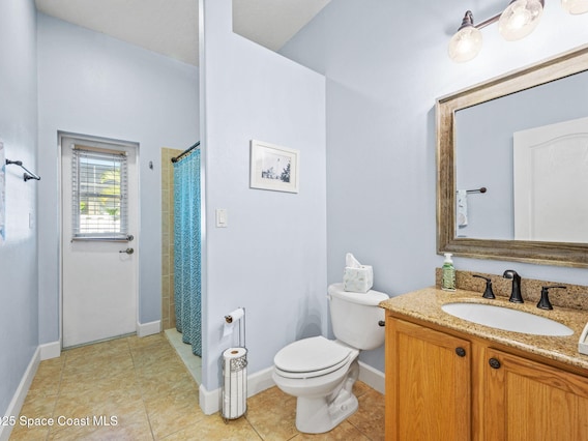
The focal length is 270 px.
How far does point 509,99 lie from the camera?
4.22 feet

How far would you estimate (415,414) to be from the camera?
43.7 inches

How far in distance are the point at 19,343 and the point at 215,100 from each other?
2035mm

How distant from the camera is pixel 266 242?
2032 millimetres

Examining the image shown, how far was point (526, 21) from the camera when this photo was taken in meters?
1.13

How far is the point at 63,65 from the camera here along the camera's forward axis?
8.59 ft

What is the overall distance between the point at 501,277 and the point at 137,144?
132 inches

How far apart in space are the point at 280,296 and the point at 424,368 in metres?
1.20

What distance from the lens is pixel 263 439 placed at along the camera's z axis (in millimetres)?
1522

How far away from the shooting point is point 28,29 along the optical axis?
2.21 meters

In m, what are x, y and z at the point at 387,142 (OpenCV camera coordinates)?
(0.65, -0.54, 1.85)

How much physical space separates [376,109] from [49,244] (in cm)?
302

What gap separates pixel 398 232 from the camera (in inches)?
70.9

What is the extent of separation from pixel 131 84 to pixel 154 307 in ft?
7.77

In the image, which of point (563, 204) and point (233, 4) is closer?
point (563, 204)

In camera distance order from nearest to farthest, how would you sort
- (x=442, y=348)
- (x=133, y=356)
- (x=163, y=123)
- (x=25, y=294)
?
(x=442, y=348), (x=25, y=294), (x=133, y=356), (x=163, y=123)

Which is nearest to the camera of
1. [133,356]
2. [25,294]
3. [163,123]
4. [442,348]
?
[442,348]

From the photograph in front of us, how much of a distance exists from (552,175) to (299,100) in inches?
67.2

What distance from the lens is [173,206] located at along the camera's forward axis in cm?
315

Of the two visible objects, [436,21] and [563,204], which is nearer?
[563,204]

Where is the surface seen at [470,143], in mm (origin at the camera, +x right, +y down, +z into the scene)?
(969, -421, 1440)

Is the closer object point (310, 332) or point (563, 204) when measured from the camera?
point (563, 204)

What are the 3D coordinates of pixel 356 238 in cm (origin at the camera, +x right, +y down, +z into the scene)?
(49, 14, 209)
